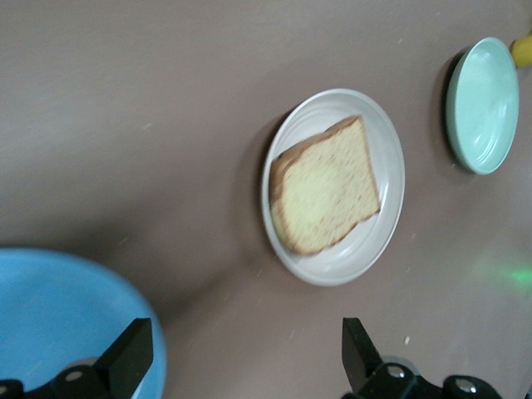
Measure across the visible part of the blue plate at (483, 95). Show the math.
Real size ≈ 19.5 cm
Edges: (482, 40), (482, 174)
Apparent size = 174 - 40 = 134 px
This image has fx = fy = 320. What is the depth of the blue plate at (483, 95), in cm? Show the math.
Distance = focal length · real size / apparent size = 320 · 19.5 / 134 = 46.6 cm
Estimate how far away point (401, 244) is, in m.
0.441
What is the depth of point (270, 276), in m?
0.328
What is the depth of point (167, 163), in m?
0.262
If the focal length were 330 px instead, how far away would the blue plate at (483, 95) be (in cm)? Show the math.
Distance = focal length · real size / apparent size = 330 · 19.5 / 134 = 48.0 cm
